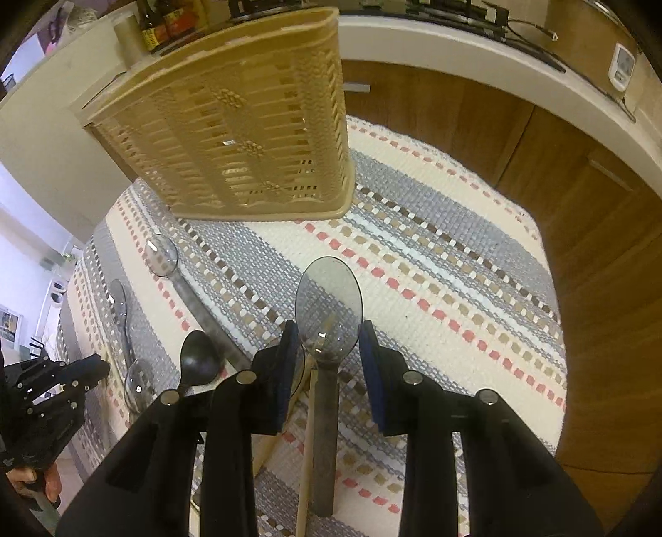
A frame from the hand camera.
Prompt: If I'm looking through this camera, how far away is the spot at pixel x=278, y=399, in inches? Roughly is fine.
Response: 3 inches, roughly.

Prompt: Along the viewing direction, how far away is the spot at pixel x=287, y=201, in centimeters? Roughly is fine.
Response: The depth is 19 centimeters.

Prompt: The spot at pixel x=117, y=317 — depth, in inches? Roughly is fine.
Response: Somewhere near 8 inches.

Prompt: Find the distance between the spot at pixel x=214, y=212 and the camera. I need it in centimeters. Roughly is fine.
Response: The depth is 22 centimeters.

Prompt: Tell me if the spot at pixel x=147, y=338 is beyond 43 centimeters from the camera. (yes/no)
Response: no

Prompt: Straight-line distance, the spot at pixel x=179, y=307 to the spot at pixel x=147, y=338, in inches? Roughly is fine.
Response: It comes to 2 inches.

